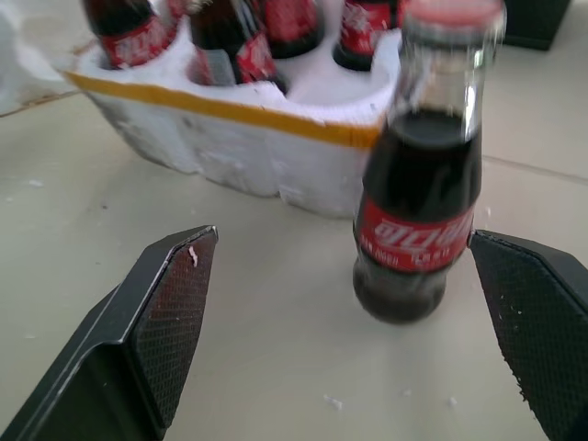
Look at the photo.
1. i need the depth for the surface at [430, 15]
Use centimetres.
It's roughly 11.4 centimetres from the lens.
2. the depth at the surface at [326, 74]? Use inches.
11.0 inches or so.
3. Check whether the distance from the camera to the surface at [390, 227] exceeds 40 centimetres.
No
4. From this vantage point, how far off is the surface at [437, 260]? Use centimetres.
The camera is 17.6 centimetres from the surface at [437, 260].
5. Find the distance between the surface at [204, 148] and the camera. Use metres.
Looks like 0.276 metres.
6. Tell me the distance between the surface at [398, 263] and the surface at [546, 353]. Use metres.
Looks like 0.111 metres.
